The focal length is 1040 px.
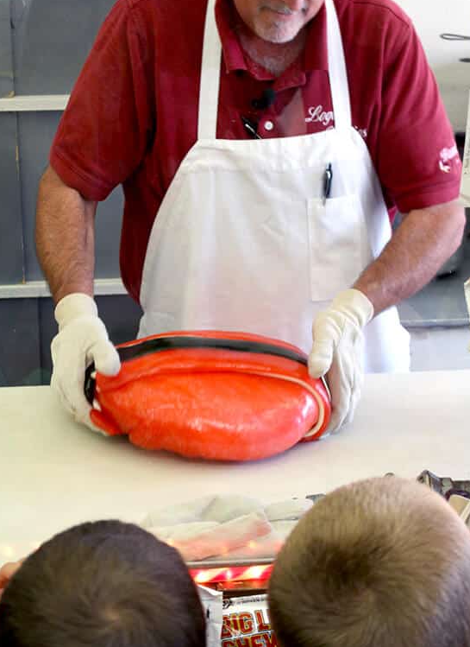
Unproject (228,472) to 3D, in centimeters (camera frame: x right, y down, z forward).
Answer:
(-1, 21, 148)

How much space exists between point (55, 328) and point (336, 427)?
4.36 feet

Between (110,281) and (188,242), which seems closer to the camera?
(188,242)

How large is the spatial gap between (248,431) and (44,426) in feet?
1.16

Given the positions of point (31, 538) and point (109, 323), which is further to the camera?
point (109, 323)

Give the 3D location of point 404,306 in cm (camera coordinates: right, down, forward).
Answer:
(46, -5, 284)

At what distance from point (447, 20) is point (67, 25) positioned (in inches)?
36.0

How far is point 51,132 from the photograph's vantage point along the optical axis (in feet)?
8.36

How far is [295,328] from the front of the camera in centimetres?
193

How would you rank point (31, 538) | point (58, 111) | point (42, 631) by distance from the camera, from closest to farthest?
point (42, 631)
point (31, 538)
point (58, 111)

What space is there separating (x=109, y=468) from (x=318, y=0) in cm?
88

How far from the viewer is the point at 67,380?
1574 millimetres

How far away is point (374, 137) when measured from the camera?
75.6 inches

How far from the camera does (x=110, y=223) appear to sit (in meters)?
2.64

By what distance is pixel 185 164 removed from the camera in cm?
187

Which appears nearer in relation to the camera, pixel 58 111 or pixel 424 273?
pixel 424 273

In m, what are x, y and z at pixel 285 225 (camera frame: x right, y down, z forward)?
(0.09, -0.18, 1.90)

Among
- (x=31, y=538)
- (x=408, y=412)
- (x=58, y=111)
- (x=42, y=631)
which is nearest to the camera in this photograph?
(x=42, y=631)

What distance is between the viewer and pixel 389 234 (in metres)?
2.07

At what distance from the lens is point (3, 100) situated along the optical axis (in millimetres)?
2478

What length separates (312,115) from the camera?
6.17ft

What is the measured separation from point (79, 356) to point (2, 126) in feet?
3.81

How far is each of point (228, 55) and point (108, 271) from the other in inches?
35.9
